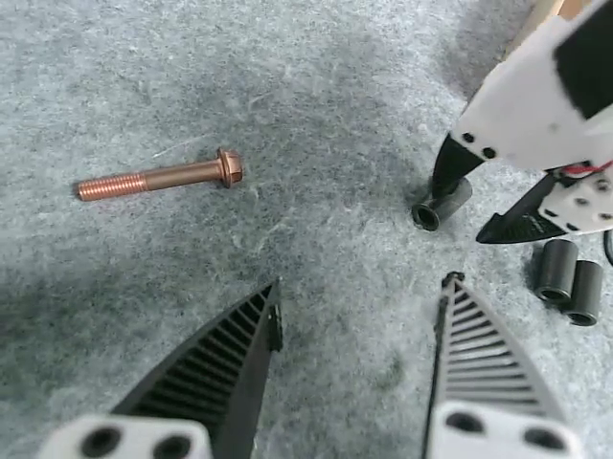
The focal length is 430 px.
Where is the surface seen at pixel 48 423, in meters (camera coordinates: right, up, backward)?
(-0.099, -0.075, -0.166)

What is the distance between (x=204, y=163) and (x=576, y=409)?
22.9cm

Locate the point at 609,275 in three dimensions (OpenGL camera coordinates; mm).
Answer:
(185, -29, -265)

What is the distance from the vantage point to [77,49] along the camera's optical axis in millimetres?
230

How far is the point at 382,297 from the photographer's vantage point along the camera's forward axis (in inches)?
8.70

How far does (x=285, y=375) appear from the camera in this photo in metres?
0.195

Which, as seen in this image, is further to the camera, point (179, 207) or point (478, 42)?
point (478, 42)

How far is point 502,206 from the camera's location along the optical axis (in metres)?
0.265

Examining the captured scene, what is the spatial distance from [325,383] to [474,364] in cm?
12.2

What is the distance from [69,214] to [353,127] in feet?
0.516

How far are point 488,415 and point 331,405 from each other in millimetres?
133

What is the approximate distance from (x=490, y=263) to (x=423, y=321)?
0.058 m

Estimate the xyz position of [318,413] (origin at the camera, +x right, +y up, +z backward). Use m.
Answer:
(0.005, -0.082, -0.193)

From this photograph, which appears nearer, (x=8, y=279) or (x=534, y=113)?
(x=534, y=113)

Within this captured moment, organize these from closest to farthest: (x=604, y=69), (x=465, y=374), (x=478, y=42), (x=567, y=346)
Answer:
(x=465, y=374) < (x=604, y=69) < (x=567, y=346) < (x=478, y=42)

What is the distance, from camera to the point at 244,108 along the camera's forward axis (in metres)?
0.243

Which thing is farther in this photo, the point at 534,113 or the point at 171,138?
the point at 171,138

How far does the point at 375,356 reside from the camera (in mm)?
209

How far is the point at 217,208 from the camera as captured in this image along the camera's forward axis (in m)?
0.216

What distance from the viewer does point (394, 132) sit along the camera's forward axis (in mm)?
263

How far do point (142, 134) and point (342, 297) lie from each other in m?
0.131

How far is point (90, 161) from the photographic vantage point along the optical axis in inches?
8.20

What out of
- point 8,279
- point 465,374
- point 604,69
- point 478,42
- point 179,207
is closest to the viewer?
point 465,374
